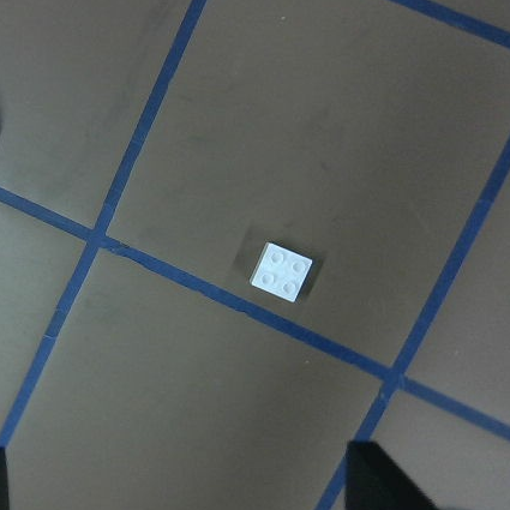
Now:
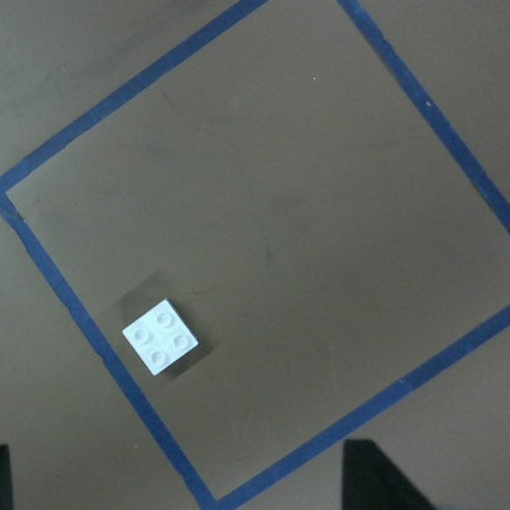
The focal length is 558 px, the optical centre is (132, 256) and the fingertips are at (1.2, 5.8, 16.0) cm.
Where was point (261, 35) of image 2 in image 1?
[224, 9]
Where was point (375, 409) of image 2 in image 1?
[472, 233]
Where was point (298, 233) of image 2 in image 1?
[337, 137]
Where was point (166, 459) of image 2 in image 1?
[335, 359]
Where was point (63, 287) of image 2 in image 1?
[186, 278]
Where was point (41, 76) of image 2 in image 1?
[81, 136]
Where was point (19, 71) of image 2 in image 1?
[64, 141]
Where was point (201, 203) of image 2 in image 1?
[252, 158]
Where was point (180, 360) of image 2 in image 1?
[305, 281]
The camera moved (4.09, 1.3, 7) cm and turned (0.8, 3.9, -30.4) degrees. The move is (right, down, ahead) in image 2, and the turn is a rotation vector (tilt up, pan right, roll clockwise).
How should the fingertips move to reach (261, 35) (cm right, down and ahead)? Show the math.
In image 1: (224, 9)
Lens distortion: small
Without the rotation = (224, 9) rotated by (-0.8, -3.9, 30.4) degrees = (294, 91)
Shift in y = 91 - 35 = 56 px
Pixels from centre = 91 - 256 = -165 px
Depth = (focal length · move down - pixels from centre · move ahead) / shift = (558 · 1.3 - (-165) · 7) / 56 = (725.4 - (-1155)) / 56 = 1880.4 / 56 = 33.6 cm
Right of the camera = (x - centre x) · depth / focal length = (261 - 132) · 33.6 / 558 = 7.8 cm
Down from the camera = (y - centre y) · depth / focal length = (35 - 256) · 33.6 / 558 = -13.3 cm
Offset = (right, down, depth) - fingertips = (7.8, -13.3, 33.6) - (1.2, 5.8, 16.0) = (6.6, -19.1, 17.6) cm
Between the fingers? no
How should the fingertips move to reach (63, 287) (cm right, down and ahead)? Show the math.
In image 1: (186, 278)
Lens distortion: small
Without the rotation = (186, 278) rotated by (-0.8, -3.9, 30.4) degrees = (129, 300)
Shift in x = 129 - 63 = 66 px
Pixels from centre = 129 - 132 = -3 px
Depth = (focal length · move right - pixels from centre · move ahead) / shift = (558 · 4.09 - (-3) · 7) / 66 = (2282.22 - (-21)) / 66 = 2303.22 / 66 = 34.9 cm
Right of the camera = (x - centre x) · depth / focal length = (63 - 132) · 34.9 / 558 = -4.3 cm
Down from the camera = (y - centre y) · depth / focal length = (287 - 256) · 34.9 / 558 = 1.9 cm
Offset = (right, down, depth) - fingertips = (-4.3, 1.9, 34.9) - (1.2, 5.8, 16.0) = (-5.5, -3.9, 18.9) cm
Between the fingers? no
